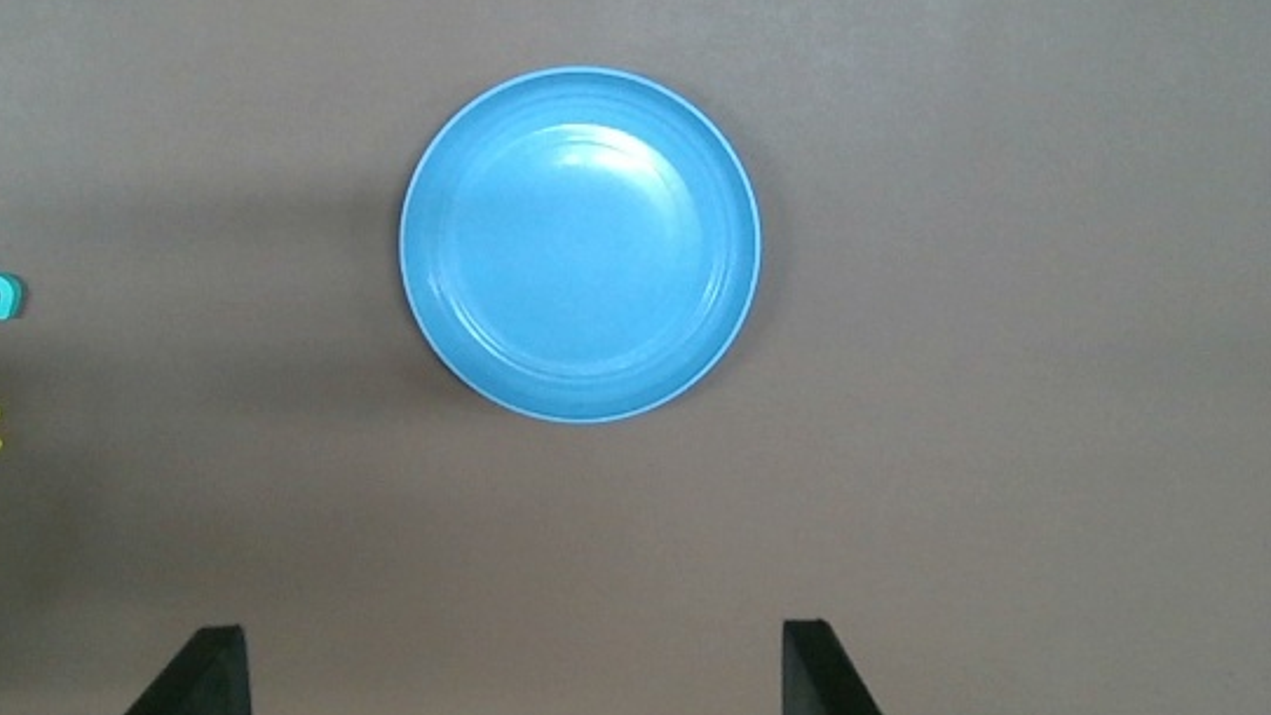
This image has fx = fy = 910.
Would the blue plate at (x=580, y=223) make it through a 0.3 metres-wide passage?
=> Yes.
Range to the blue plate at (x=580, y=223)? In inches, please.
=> 20.2
